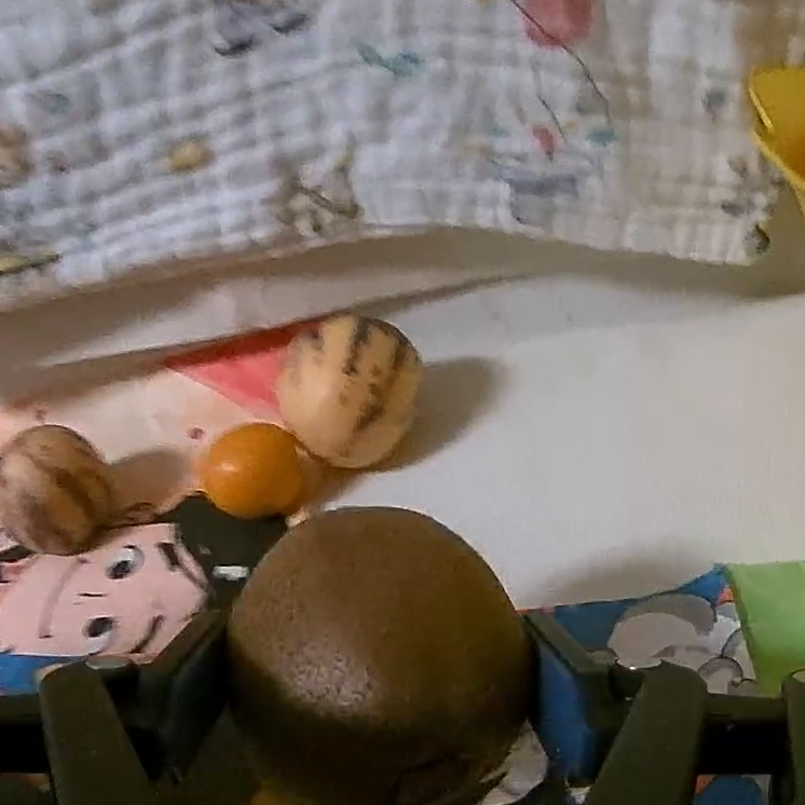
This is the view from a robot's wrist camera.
Is the small brown round fruit at pixel (50, 476)'s pixel x-coordinate less than half the image width? yes
Pushing the small orange ball-shaped fruit at pixel (254, 472) from its left side in the image, would it travel toward the middle or the edge of the photo? the middle
To have a horizontal scan of the image reach the small brown round fruit at pixel (50, 476) before the small orange ball-shaped fruit at pixel (254, 472), should it begin at the left or right edge? left
